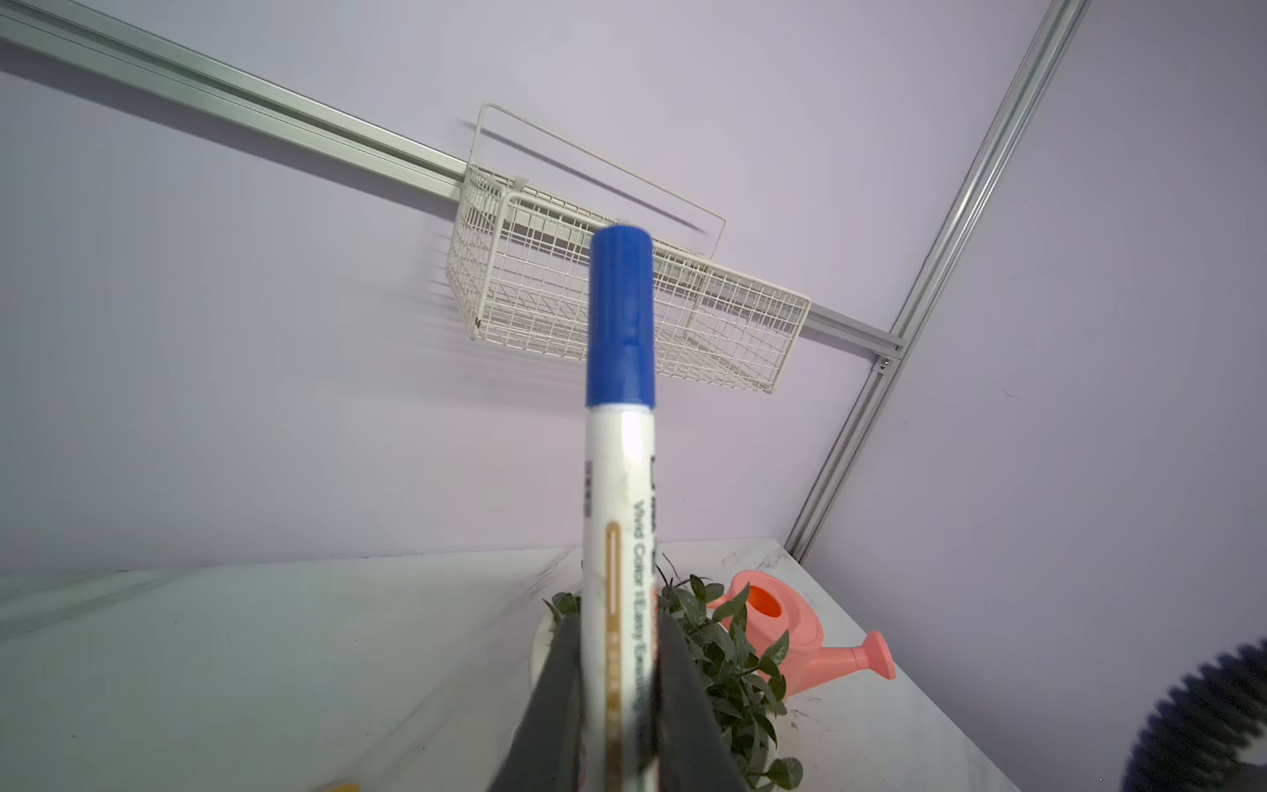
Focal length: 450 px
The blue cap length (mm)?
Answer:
30 mm.
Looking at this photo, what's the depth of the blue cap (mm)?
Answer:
76 mm.
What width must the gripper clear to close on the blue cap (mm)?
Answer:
11 mm.
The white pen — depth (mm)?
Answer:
71 mm.
